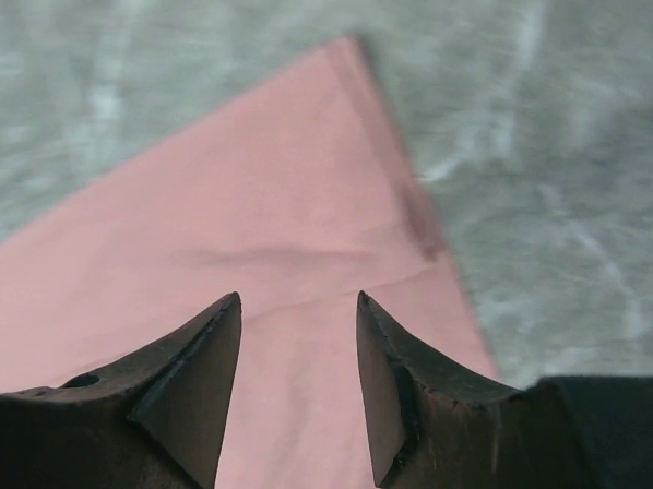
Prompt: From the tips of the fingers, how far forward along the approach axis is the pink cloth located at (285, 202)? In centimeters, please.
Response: about 8.8 cm

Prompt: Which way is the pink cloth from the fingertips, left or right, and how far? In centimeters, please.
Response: left 1.0 cm

